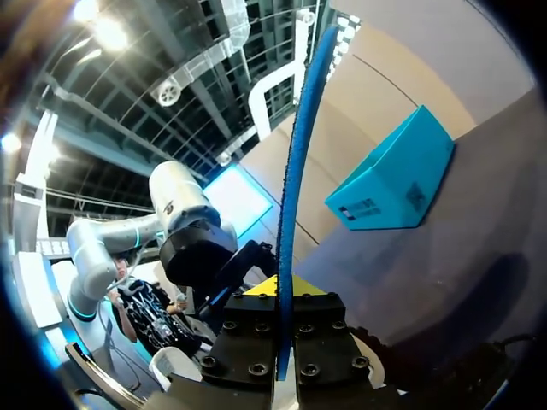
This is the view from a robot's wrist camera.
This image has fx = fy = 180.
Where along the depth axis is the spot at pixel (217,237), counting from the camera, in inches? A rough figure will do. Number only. 8
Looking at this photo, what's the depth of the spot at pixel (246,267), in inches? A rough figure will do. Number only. 8
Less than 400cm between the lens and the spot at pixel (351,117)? Yes
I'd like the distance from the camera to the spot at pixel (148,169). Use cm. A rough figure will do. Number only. 420
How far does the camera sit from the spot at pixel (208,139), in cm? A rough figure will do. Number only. 557
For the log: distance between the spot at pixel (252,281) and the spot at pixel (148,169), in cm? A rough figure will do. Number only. 484
